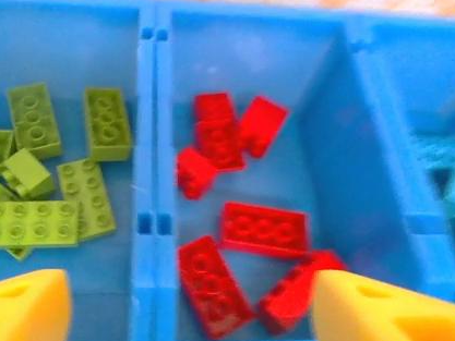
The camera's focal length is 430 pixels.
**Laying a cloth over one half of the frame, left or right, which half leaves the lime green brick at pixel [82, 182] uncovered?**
right

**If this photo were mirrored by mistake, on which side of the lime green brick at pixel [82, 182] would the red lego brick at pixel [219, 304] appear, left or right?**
left

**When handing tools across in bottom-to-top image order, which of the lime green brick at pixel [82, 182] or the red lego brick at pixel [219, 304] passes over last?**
the lime green brick

